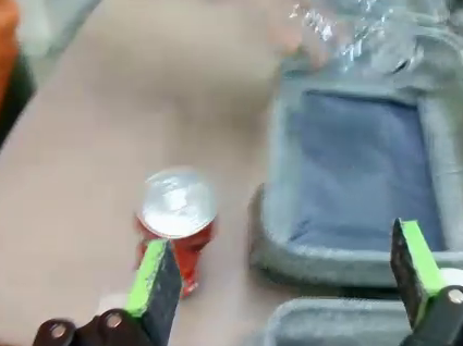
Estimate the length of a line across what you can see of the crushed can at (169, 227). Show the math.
Actual span ≈ 5.1 cm
Edge pixels: (136, 219), (210, 239)
Span in pixels = sqrt((210 - 136)^2 + (239 - 219)^2) = 77 px
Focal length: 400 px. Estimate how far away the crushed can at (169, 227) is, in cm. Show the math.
Distance = focal length * actual span / span in pixels = 400 * 5.1 / 77 = 26.5 cm
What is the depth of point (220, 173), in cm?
41.4
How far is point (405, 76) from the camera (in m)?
0.486
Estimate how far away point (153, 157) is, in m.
0.417
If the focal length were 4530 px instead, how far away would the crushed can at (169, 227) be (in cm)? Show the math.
Distance = focal length * actual span / span in pixels = 4530 * 5.1 / 77 = 300.0 cm
